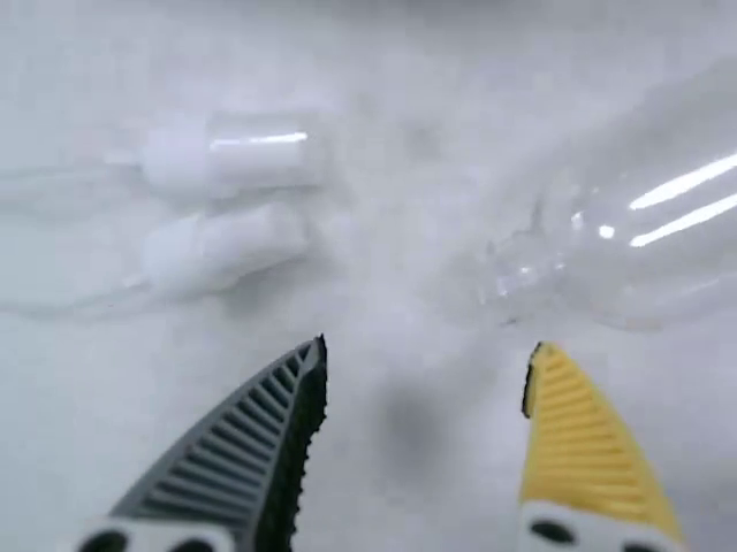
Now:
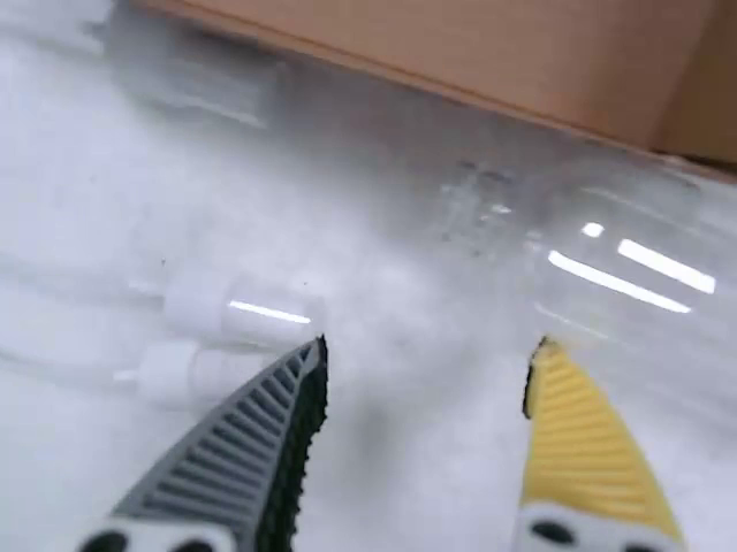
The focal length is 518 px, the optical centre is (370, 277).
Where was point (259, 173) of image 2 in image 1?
out of view
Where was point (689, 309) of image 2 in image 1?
out of view
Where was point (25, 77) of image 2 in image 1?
out of view
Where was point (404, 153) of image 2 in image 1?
out of view
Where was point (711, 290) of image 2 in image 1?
out of view
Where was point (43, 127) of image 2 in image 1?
out of view
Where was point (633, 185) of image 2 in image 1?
out of view
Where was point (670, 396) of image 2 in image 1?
out of view
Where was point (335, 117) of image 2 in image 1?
out of view
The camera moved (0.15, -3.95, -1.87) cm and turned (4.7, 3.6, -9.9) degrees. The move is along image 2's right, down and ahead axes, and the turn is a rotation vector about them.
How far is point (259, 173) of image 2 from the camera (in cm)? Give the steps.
Match in image 1: out of view, so can't triangulate
Depth ≈ 15.1 cm
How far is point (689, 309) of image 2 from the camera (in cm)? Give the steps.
Match in image 1: out of view, so can't triangulate
Depth ≈ 13.3 cm
